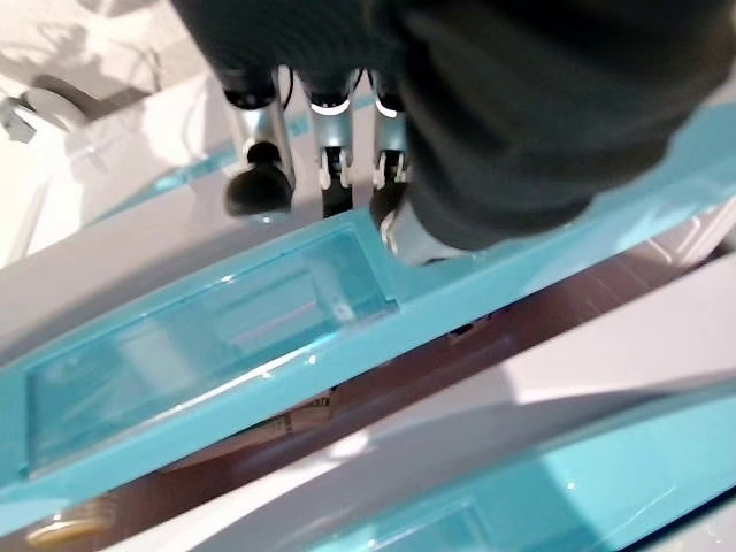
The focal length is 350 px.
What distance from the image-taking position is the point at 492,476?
0.320ft

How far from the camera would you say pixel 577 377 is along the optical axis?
108mm

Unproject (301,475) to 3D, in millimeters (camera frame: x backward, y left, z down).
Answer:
(-110, 19, 53)

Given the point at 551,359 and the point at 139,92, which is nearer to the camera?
the point at 551,359

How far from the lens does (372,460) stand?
0.354 feet

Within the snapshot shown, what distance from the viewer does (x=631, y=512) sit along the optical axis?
87mm

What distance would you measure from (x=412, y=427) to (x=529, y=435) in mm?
34

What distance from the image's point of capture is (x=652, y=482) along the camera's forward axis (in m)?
0.089

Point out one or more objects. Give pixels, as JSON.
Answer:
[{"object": "brownish box", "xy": [288, 423]}]

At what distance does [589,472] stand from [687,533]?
0.022 m

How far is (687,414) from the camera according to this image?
96 mm

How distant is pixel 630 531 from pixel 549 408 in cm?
3.2

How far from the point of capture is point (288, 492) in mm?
108

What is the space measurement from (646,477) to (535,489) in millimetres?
27

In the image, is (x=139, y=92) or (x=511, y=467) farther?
(x=139, y=92)

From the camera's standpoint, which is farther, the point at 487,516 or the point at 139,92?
the point at 139,92

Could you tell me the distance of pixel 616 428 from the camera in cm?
9.7

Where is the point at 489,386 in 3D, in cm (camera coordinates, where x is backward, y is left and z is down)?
(-11.3, -4.0, 2.6)
